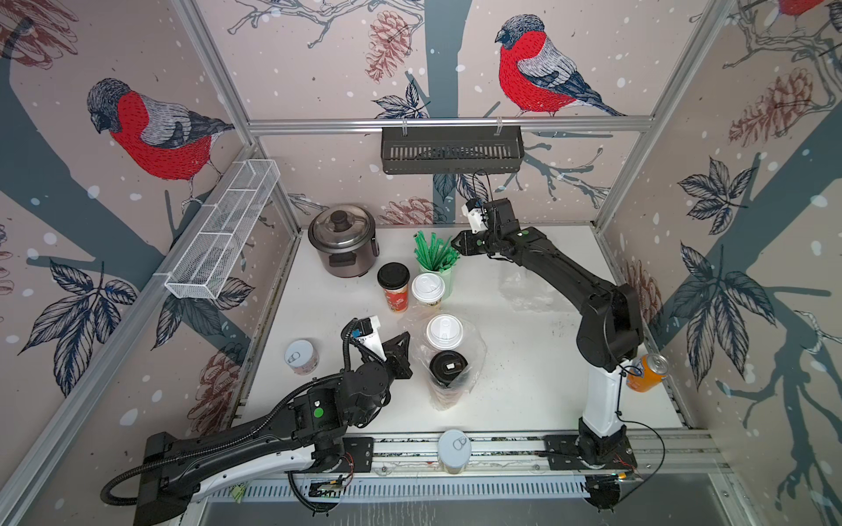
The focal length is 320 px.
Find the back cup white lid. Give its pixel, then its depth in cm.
(443, 332), 75.9 cm
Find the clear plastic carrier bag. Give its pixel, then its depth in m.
(451, 349), 0.746 m
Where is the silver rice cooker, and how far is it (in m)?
(344, 243), 0.934 m
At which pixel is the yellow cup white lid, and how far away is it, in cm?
(428, 290), 83.6 cm
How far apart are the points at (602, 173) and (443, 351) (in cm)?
83.1
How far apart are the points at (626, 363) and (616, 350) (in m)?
0.054
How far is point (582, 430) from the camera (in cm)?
68.2
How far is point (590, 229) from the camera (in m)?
1.231
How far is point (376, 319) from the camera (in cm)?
64.3
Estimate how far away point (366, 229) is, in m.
0.984
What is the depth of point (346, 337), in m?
0.503
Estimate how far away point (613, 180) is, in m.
1.124
